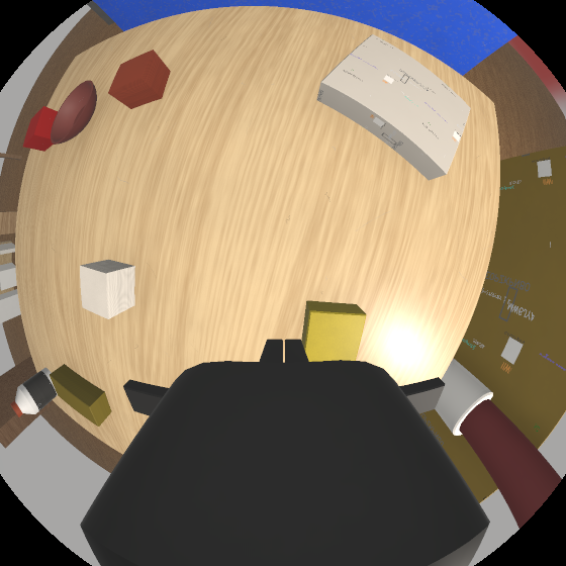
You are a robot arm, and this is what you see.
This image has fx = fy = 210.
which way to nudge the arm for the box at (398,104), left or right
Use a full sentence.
For alignment with the box at (398,104), the direction of travel is right.
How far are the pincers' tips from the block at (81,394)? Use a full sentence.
The distance separating the block at (81,394) from the fingertips is 31.9 centimetres.
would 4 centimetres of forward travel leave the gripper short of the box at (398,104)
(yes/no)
No
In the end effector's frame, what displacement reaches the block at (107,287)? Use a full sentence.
For the tool tip to get to the block at (107,287), move it 14.0 centimetres to the left, 2.7 centimetres up and 2.5 centimetres forward.
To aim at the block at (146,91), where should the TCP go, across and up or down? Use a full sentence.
In the plane normal to the approach direction, the tool must move to align with the block at (146,91) by 12.7 centimetres to the left and 20.8 centimetres up.
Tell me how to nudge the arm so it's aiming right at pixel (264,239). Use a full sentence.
In the wrist camera view, aligning the jaws with pixel (264,239) takes a move of 1.5 centimetres to the left and 5.8 centimetres up.
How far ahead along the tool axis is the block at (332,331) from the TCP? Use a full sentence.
The forward offset of the block at (332,331) from the gripper's fingertips along the approach axis is 3.5 centimetres.
